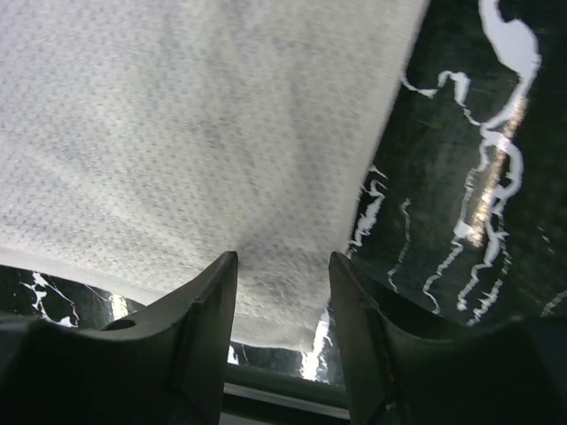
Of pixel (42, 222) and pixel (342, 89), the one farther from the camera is pixel (42, 222).
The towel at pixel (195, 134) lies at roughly 144 mm from the camera.
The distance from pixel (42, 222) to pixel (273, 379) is 145 mm.
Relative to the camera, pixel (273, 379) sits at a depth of 194 mm.
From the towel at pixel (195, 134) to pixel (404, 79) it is 85 mm.
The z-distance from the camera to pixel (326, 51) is 128 mm.
